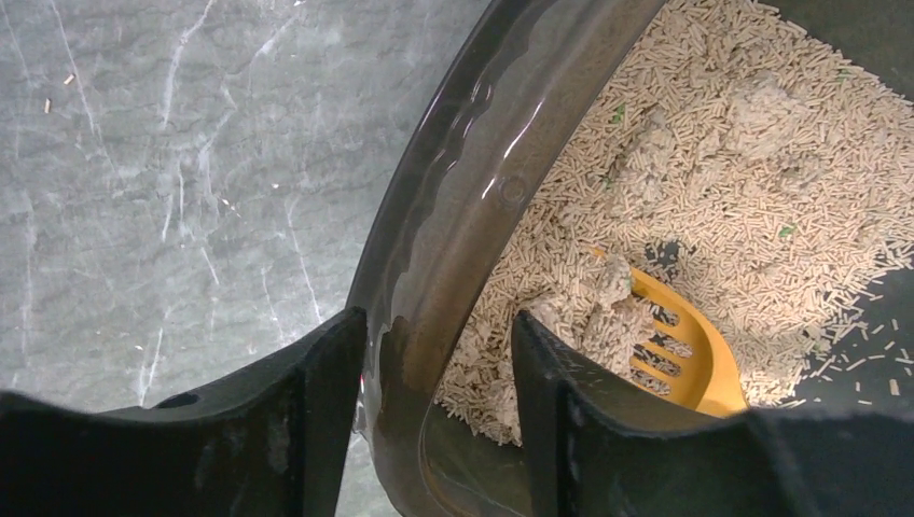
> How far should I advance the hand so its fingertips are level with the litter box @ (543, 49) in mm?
27 mm.
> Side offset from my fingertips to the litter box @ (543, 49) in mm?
27 mm right, roughly.
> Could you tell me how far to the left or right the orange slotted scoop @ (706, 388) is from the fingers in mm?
109 mm right to line up with the orange slotted scoop @ (706, 388).
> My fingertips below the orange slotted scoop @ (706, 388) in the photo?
No.
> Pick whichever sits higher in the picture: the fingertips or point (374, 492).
In the picture, the fingertips appear higher than point (374, 492).
